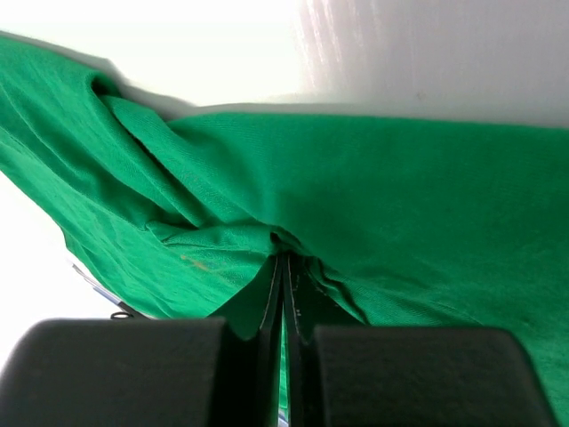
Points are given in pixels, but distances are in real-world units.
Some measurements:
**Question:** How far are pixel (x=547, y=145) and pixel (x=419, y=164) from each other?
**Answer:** 2.5 cm

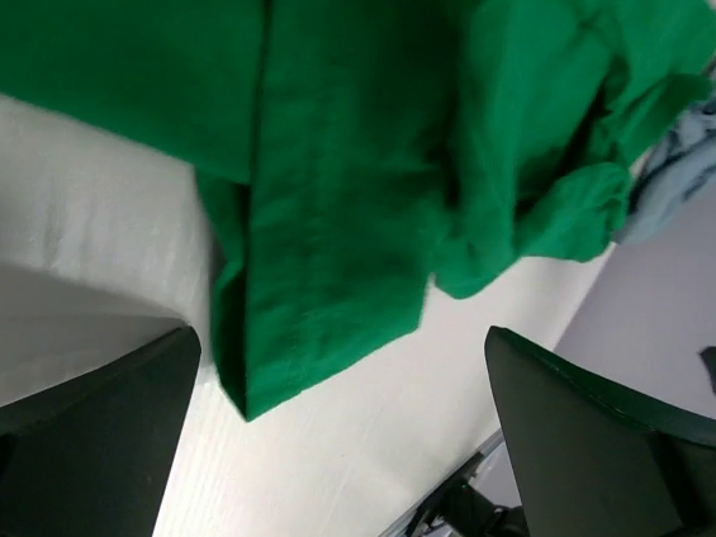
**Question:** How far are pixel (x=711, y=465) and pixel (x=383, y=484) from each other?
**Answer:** 39.7 cm

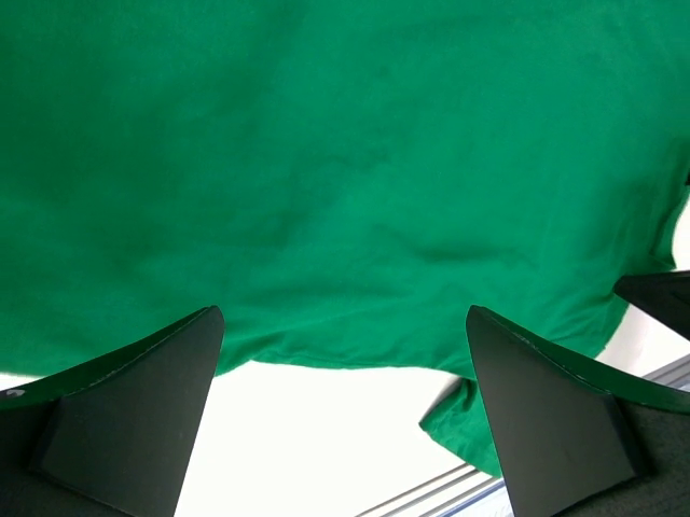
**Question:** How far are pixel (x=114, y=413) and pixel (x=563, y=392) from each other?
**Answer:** 8.8 cm

